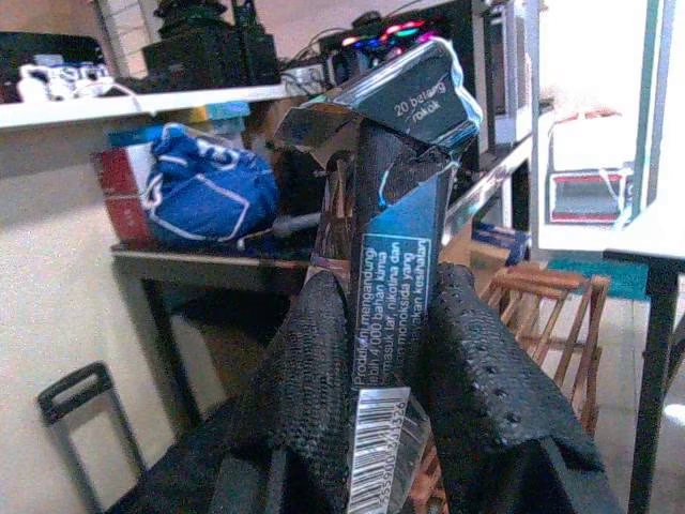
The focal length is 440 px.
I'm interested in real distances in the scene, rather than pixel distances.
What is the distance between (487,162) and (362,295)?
1130 mm

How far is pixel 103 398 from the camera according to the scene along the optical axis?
3.295 ft

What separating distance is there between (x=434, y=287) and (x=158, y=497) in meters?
0.988

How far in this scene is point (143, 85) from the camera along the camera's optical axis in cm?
98.3

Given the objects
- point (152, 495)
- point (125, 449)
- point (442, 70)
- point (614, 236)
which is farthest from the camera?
point (125, 449)

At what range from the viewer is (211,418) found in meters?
1.024

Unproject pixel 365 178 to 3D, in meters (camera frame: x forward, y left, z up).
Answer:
(0.084, -0.003, 0.015)

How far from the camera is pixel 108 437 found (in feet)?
3.336

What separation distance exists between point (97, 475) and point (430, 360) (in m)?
1.203

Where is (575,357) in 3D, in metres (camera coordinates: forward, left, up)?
(0.807, -0.422, -0.190)

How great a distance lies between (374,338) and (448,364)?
0.70 inches

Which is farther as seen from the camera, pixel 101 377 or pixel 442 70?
pixel 101 377

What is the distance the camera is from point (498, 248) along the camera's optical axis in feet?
3.809

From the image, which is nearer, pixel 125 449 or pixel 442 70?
pixel 442 70

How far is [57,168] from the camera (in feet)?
3.042

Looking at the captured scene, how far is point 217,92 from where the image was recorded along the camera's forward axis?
1.003 metres

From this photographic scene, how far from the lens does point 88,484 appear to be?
0.960m

